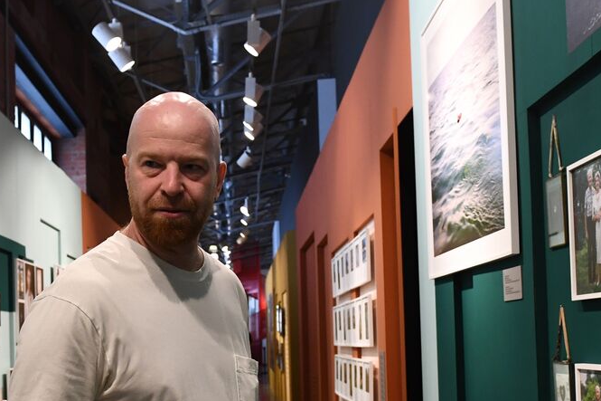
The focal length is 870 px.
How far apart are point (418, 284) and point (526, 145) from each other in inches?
79.9

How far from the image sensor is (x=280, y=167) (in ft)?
81.0

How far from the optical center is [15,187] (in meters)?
8.20

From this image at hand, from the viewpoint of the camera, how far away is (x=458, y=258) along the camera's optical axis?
3451mm

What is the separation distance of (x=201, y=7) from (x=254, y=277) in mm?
31827

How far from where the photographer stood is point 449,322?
3684 mm

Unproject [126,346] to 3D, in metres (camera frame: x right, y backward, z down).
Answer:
(-0.37, -1.82, 0.31)

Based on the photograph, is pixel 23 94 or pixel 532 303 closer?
pixel 532 303

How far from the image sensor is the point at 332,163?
8.51 metres

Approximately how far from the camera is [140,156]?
201 centimetres

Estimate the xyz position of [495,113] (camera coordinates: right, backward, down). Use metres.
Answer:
(0.63, -2.98, -0.28)

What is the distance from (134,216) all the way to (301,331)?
11345mm

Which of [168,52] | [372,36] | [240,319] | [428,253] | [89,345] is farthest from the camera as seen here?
[168,52]

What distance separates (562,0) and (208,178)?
1143 millimetres

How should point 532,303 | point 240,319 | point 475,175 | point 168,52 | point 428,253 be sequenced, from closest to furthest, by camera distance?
1. point 240,319
2. point 532,303
3. point 475,175
4. point 428,253
5. point 168,52

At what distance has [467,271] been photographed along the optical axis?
11.4 ft

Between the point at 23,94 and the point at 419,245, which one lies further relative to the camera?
the point at 23,94

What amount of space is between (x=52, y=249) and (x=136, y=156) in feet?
27.1

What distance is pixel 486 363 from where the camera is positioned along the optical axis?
10.7 feet

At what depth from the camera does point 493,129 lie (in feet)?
9.86

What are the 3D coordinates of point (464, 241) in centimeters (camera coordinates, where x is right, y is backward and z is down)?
(61, -338, 16)

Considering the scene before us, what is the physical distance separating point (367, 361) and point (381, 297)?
28.3 inches

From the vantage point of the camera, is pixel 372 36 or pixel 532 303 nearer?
pixel 532 303
